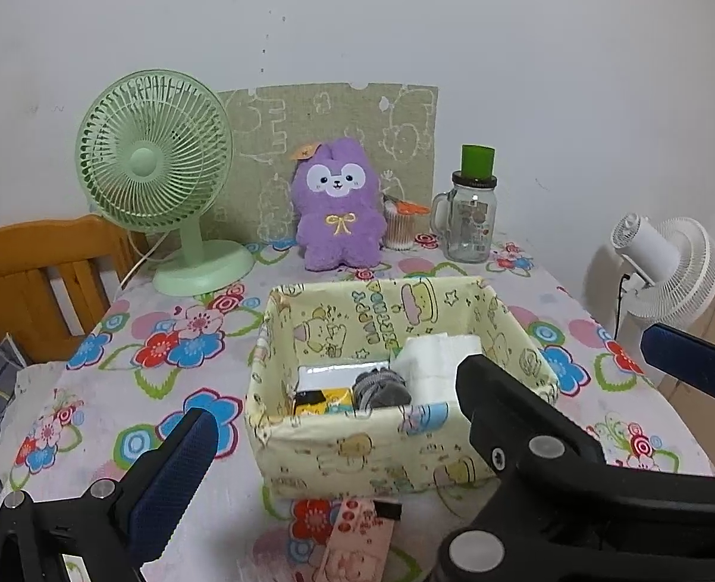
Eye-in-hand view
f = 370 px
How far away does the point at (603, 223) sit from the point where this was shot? roughly 724 mm
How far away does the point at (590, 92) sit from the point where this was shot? roughly 569 mm
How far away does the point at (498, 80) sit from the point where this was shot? roughly 558 mm
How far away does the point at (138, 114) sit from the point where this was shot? roughly 332 mm
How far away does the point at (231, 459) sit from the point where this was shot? roughly 265 mm
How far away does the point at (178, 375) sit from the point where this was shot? roughly 347 mm
